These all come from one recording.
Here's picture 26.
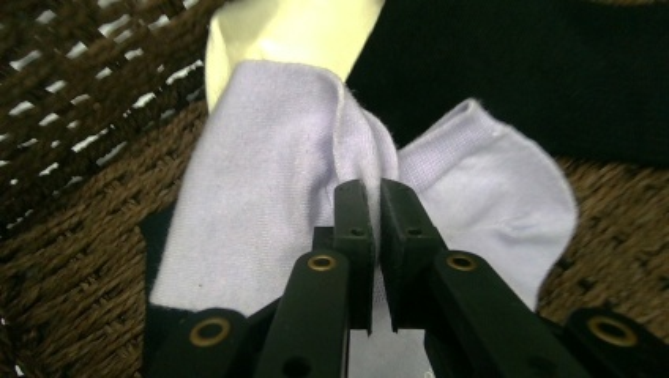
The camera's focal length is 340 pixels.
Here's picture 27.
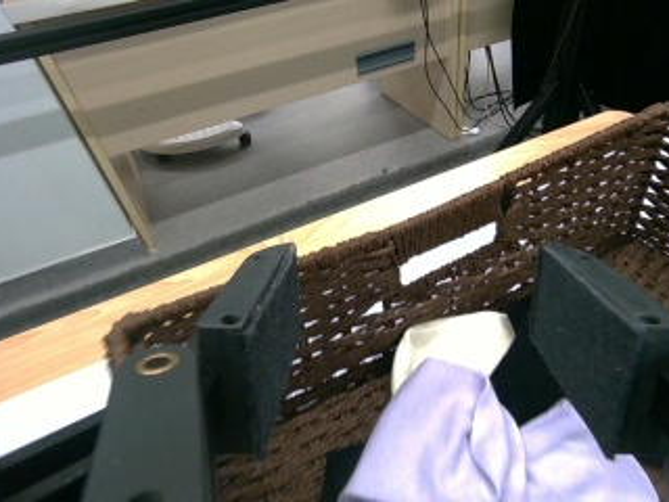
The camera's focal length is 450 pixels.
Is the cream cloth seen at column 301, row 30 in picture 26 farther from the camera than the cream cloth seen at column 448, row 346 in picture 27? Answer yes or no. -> No
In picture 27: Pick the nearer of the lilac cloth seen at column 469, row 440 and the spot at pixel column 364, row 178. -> The lilac cloth seen at column 469, row 440
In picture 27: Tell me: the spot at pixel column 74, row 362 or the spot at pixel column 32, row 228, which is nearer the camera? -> The spot at pixel column 74, row 362
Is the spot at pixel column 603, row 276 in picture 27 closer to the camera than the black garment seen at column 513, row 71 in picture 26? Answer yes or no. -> Yes
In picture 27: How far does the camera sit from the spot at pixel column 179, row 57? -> About 50.3 inches
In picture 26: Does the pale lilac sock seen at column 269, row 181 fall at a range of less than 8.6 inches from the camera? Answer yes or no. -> Yes
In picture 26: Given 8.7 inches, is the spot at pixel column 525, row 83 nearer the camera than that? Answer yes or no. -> Yes
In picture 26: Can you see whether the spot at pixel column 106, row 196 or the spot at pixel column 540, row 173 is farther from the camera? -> The spot at pixel column 106, row 196
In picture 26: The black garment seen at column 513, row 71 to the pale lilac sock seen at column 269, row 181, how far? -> About 3.7 inches
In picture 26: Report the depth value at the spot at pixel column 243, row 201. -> About 3.8 inches
